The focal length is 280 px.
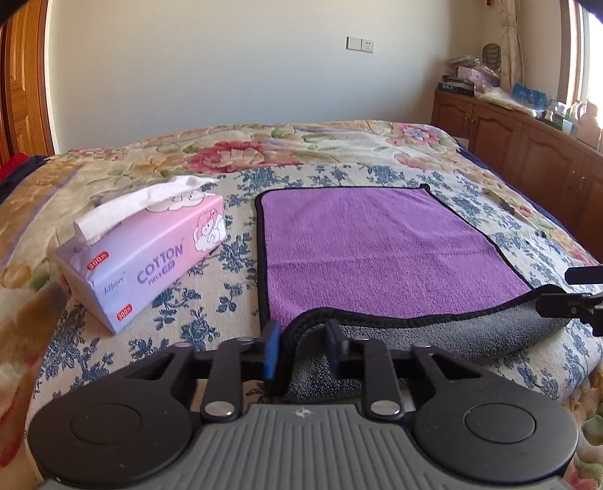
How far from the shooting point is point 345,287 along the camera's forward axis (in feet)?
0.754

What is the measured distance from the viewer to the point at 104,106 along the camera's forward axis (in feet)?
3.605

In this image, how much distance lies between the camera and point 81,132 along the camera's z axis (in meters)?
1.134

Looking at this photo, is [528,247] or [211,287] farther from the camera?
[528,247]

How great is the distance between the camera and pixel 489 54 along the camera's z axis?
3.944ft

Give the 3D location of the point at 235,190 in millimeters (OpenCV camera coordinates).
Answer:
(-102, -105, 401)

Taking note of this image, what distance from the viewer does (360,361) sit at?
92 millimetres

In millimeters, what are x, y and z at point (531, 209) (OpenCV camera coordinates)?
(550, -126, 505)

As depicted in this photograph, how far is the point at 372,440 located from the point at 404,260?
0.233m

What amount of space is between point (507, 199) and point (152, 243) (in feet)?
2.220

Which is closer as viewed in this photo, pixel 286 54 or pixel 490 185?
pixel 490 185

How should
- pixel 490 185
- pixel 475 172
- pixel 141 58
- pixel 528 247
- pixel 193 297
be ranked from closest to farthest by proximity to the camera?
pixel 193 297, pixel 528 247, pixel 490 185, pixel 475 172, pixel 141 58

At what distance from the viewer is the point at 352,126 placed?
0.822 m

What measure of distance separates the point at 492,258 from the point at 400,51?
164.9 cm

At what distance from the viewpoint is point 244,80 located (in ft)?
4.124

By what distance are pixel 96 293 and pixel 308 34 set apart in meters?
1.612

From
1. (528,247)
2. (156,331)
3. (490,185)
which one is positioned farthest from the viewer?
(490,185)

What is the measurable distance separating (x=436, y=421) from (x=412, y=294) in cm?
18.4

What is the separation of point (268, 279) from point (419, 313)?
4.97 inches

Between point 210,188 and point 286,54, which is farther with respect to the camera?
point 286,54

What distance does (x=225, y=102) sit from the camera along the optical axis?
51.63 inches

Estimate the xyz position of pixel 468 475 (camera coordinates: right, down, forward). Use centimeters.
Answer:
(3.1, 4.0, 3.4)

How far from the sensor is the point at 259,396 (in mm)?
150
